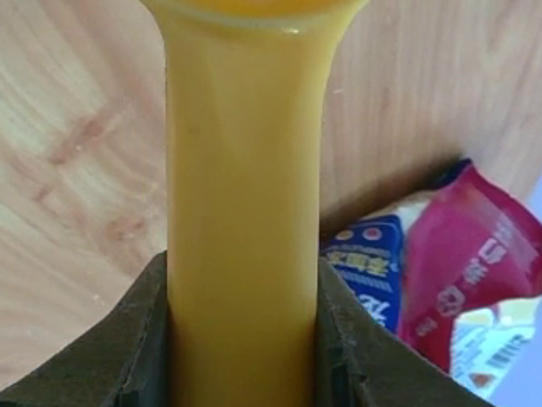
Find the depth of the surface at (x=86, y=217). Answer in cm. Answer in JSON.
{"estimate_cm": 33.7}
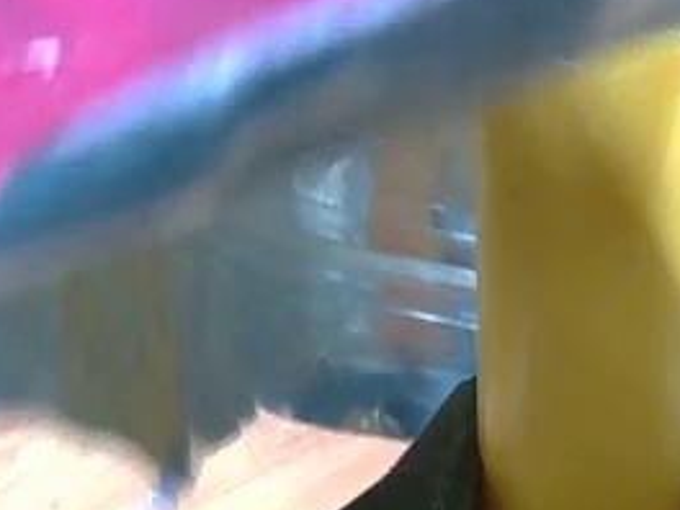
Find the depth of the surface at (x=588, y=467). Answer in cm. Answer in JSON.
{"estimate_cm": 10.5}
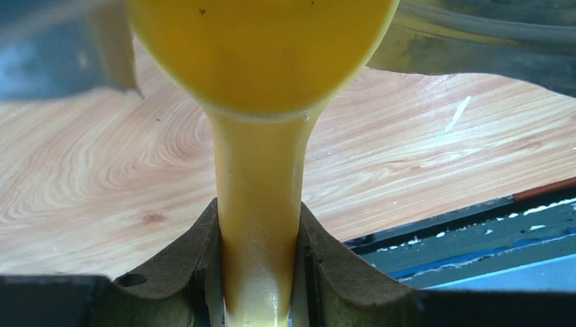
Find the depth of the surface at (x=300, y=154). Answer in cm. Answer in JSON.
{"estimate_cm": 10.0}
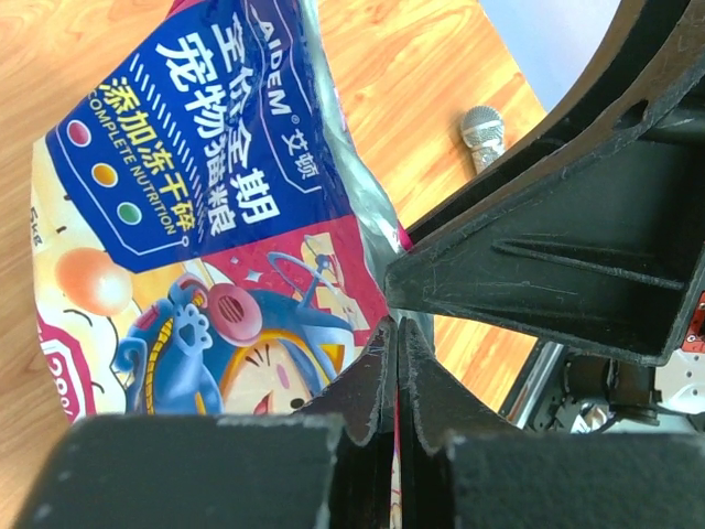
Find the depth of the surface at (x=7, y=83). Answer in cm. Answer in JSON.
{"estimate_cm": 35.1}
